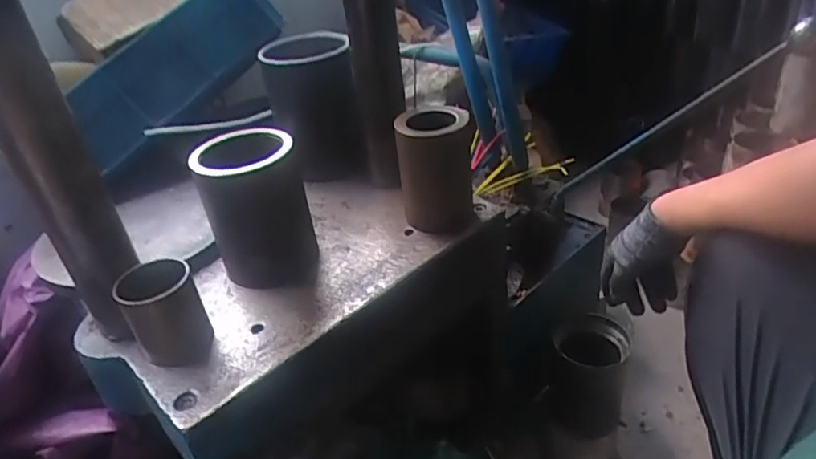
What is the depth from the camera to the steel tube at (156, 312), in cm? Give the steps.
Edges: (144, 263), (183, 366)
True size across the view ≈ 10.9 cm
Size in the image = √((183 - 144)² + (366 - 263)²) = 110 px
Focal length ≈ 560 px
Depth = focal length · true size / size in the image = 560 · 10.9 / 110 = 55.5 cm
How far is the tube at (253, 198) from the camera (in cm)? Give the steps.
Edges: (235, 130), (272, 288)
True size across the view ≈ 18.4 cm
Size in the image = √((272 - 235)² + (288 - 130)²) = 162 px
Depth = focal length · true size / size in the image = 560 · 18.4 / 162 = 63.6 cm
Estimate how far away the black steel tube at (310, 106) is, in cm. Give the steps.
Edges: (302, 33), (325, 181)
True size across the view ≈ 21.4 cm
Size in the image = √((325 - 302)² + (181 - 33)²) = 150 px
Depth = focal length · true size / size in the image = 560 · 21.4 / 150 = 79.9 cm
